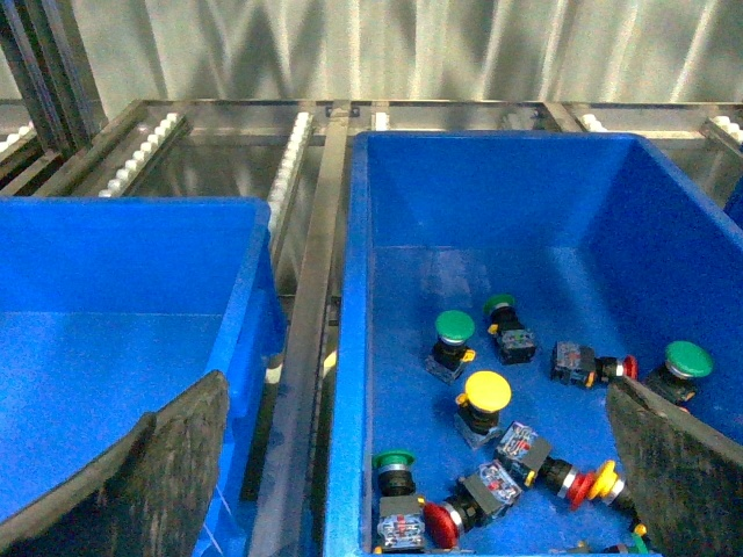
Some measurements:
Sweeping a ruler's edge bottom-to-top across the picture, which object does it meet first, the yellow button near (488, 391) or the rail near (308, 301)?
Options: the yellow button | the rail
the yellow button
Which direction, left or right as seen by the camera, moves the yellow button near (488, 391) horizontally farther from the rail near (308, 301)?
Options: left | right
right
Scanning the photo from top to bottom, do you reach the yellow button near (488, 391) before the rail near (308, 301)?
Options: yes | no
no
